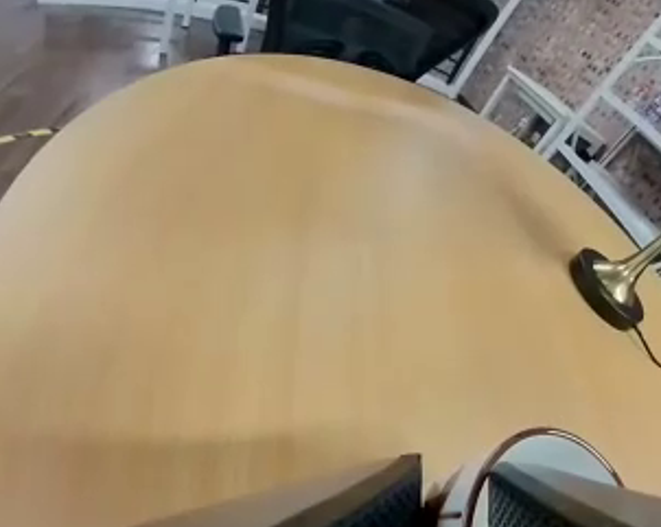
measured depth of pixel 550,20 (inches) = 92
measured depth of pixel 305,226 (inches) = 10
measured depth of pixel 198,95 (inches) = 14
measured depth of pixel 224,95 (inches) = 14
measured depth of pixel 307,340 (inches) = 8
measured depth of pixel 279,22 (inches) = 27
